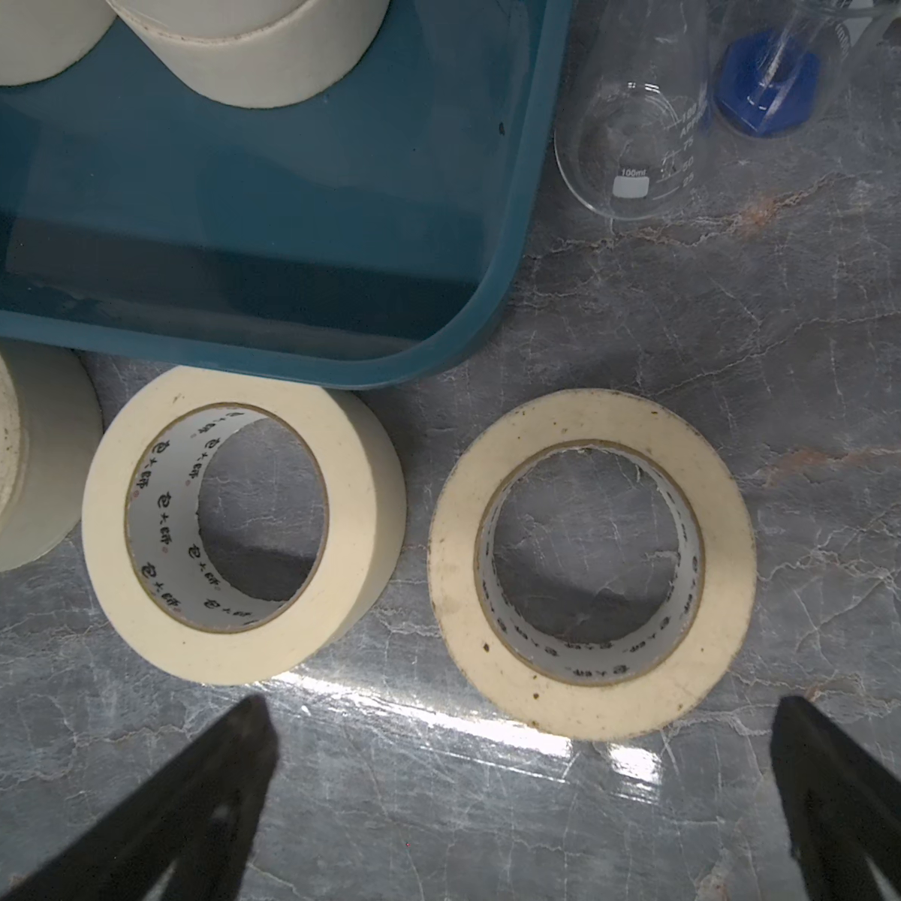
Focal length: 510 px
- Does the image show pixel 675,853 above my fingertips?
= No.
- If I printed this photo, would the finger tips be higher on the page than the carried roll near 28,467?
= No.
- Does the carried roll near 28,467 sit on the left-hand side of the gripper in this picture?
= Yes.
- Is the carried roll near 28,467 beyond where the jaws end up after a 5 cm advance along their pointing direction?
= Yes.
